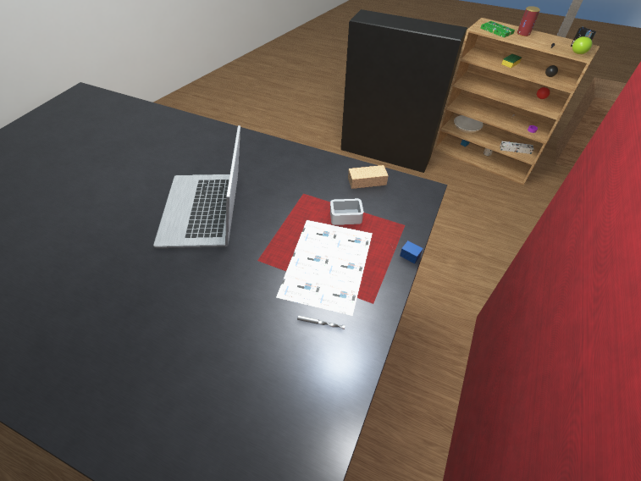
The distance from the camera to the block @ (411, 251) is 111.2 cm.
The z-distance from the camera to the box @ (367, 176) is 131.0 cm.
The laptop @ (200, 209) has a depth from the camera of 124.1 cm.
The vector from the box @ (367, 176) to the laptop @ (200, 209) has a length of 56.2 cm.
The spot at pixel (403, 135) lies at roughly 234.4 cm from the camera.
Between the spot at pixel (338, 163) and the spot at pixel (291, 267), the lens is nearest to the spot at pixel (291, 267).
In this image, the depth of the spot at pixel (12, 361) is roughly 92.1 cm.
